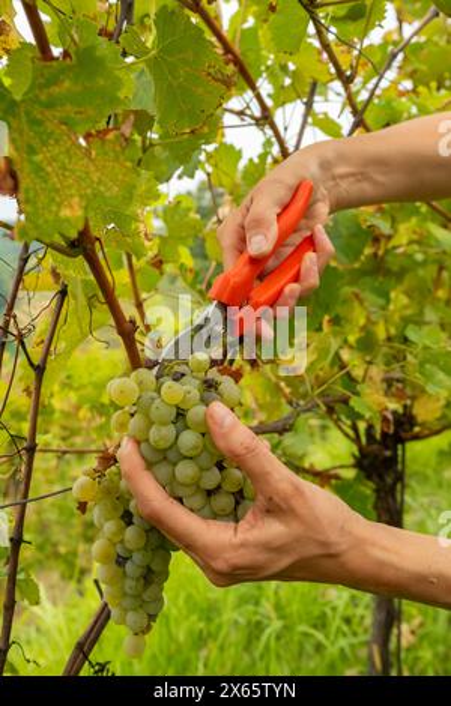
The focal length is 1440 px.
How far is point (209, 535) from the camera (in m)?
0.919
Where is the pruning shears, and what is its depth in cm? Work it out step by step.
Pixel: (245, 284)
Endpoints: (163, 361), (311, 184)
Apparent span = √((311 − 163)² + (361 − 184)²) = 231 px
True span ≈ 16.9 cm
Distance from the camera = focal length × true span / apparent span = 1440 × 16.9 / 231 = 105.4 cm
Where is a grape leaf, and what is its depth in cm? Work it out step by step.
Pixel: (185, 72)
Endpoints: (175, 8), (194, 128)
Apparent span = √((194 − 175)² + (128 − 8)²) = 121 px
True span ≈ 8.0 cm
Distance from the camera = focal length × true span / apparent span = 1440 × 8.0 / 121 = 95.2 cm
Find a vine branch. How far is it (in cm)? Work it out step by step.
Pixel: (110, 296)
Endpoints: (83, 229), (139, 367)
Apparent span = √((139 − 83)² + (367 − 229)²) = 149 px
True span ≈ 9.3 cm
Distance from the camera = focal length × true span / apparent span = 1440 × 9.3 / 149 = 89.9 cm
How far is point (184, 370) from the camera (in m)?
0.956
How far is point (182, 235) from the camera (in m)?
1.321
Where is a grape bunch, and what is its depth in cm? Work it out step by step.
Pixel: (175, 470)
Endpoints: (127, 654), (196, 353)
Apparent span = √((196 − 127)² + (654 − 353)²) = 309 px
True span ≈ 20.3 cm
Distance from the camera = focal length × true span / apparent span = 1440 × 20.3 / 309 = 94.6 cm
